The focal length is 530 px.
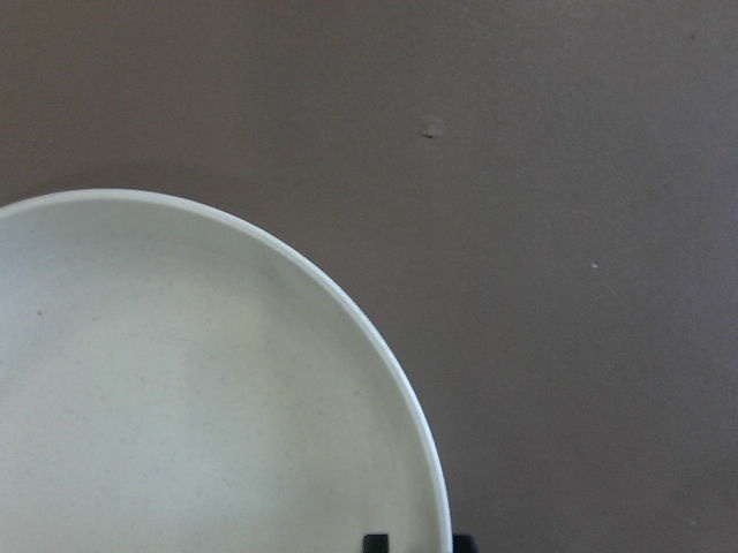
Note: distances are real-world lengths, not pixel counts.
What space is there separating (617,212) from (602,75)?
41 millimetres

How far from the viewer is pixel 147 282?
0.540ft

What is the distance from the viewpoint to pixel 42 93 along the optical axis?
0.179 m

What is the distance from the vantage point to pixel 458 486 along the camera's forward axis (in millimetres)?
167

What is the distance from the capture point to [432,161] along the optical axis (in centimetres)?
16.5

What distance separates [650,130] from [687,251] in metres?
0.038

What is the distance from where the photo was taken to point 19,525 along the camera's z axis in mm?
167

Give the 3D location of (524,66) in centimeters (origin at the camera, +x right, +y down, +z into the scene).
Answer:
(4.7, -6.3, 16.2)

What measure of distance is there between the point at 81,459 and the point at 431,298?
0.397 ft

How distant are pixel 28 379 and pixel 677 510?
204mm

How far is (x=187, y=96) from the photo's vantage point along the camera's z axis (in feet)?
0.568

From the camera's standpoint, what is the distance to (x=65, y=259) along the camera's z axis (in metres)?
0.163

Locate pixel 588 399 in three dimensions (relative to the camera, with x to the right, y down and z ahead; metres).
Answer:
(0.066, 0.038, 0.162)

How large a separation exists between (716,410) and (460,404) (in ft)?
0.247

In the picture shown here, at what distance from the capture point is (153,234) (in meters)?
0.161

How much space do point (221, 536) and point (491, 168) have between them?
0.141 m

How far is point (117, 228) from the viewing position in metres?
0.160

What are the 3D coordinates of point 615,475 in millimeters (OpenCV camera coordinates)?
(74, 61, 162)
